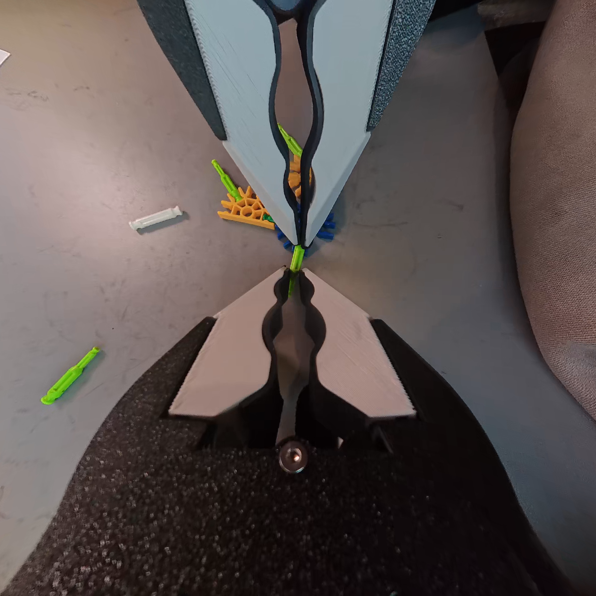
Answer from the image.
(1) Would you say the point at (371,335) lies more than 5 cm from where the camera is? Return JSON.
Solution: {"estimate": true}
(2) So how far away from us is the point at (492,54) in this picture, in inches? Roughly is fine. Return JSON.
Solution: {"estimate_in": 8}
